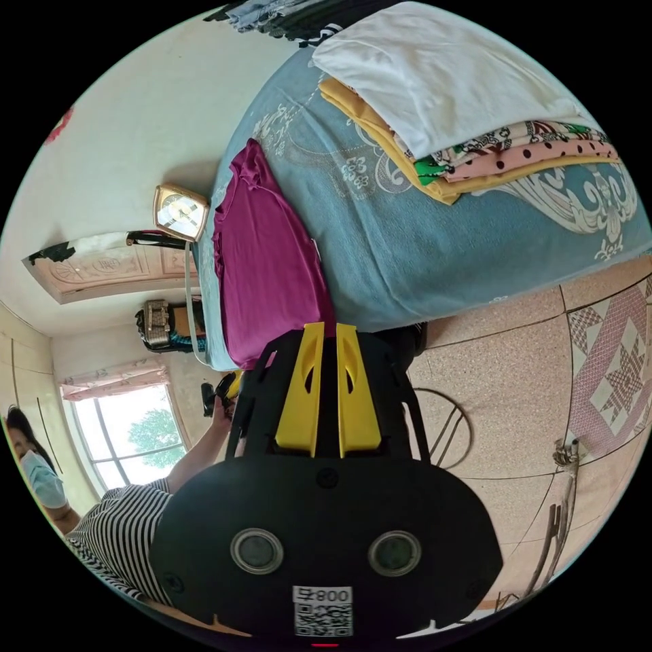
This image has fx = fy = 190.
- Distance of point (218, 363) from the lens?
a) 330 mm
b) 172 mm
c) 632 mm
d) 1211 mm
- d)
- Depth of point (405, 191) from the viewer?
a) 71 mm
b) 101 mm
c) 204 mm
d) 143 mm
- c)
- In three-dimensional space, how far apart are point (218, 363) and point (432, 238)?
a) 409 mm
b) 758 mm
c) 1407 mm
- c)
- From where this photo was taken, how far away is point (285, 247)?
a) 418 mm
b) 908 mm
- a)
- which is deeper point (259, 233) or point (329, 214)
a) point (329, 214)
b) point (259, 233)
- b)
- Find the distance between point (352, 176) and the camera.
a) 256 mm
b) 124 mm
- a)
